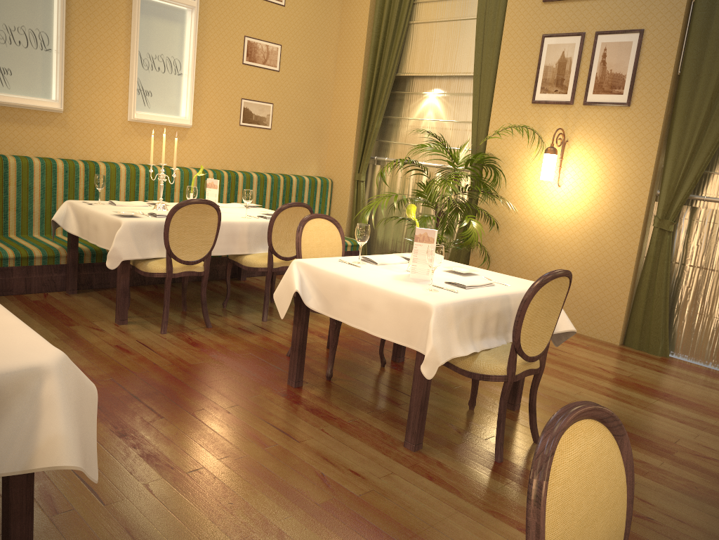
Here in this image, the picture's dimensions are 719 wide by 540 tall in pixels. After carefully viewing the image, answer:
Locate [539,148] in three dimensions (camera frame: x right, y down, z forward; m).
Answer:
(1.69, -1.13, 5.83)

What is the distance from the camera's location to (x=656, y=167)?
516 centimetres

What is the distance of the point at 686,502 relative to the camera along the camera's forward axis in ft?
9.28

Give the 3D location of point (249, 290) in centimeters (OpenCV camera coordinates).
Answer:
(-104, 19, 587)

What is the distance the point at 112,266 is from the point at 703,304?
14.9 ft

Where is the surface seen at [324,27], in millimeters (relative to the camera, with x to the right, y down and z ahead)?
(-423, -2892, 7422)

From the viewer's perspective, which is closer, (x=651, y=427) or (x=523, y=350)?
(x=523, y=350)

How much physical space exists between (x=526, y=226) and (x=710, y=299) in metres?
1.68

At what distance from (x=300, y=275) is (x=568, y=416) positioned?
2.39 m

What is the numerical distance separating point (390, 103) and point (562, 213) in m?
2.70

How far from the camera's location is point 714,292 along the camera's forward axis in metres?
5.01

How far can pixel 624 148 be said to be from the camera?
5278 mm

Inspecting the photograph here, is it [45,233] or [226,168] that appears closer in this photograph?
[45,233]

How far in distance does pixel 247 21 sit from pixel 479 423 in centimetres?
514

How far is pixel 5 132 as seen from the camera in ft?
17.4

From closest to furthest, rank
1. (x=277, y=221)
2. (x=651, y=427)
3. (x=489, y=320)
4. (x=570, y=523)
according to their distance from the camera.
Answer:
(x=570, y=523), (x=489, y=320), (x=651, y=427), (x=277, y=221)

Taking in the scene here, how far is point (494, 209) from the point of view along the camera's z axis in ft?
20.4

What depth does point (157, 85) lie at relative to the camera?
6.21 meters

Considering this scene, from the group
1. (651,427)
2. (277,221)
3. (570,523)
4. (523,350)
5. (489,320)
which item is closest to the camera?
(570,523)

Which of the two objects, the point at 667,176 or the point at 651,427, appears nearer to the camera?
the point at 651,427

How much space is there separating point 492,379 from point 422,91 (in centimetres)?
480

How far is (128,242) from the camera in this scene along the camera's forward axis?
4.24 m

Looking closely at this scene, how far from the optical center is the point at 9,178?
5.22 metres
